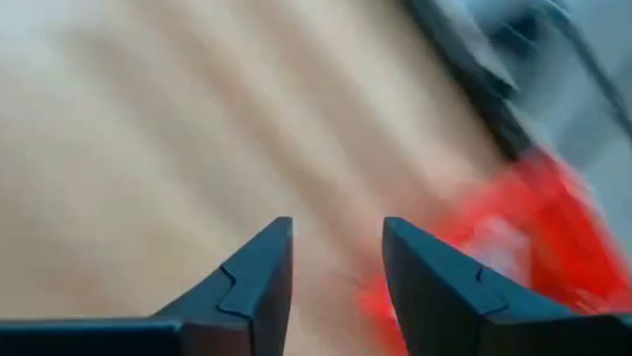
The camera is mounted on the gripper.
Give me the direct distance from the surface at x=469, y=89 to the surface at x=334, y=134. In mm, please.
107 mm
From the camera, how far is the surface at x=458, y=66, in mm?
273 mm
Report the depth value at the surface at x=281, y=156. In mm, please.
235 mm
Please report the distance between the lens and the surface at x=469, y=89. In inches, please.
11.0 in
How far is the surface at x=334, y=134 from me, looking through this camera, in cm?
24.7 cm
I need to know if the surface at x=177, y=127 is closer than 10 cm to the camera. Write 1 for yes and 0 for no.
0
